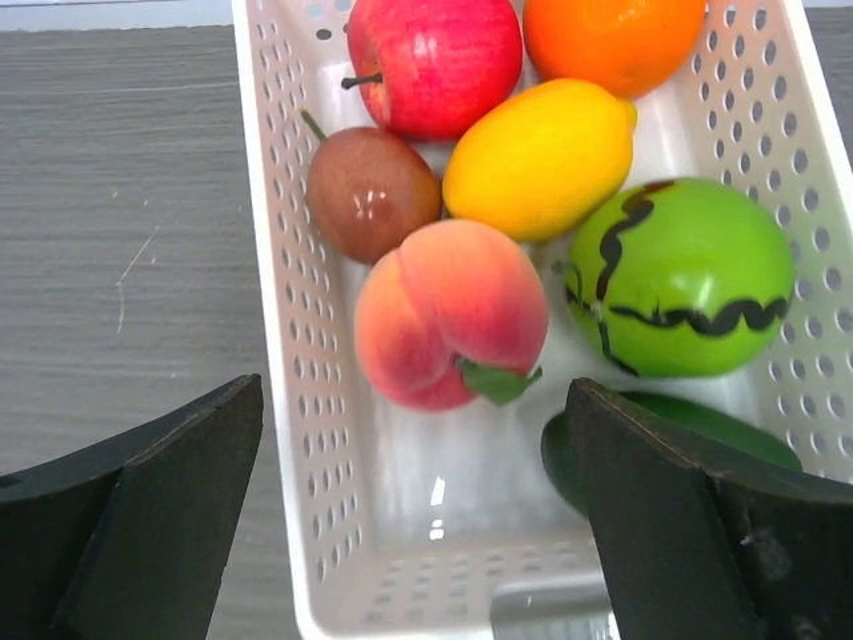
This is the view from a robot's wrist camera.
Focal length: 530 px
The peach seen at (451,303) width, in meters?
0.079 m
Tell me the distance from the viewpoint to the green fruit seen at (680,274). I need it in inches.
7.1 in
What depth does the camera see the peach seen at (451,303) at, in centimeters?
19.5 cm
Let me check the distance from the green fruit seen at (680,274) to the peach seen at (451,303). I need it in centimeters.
8.1 cm
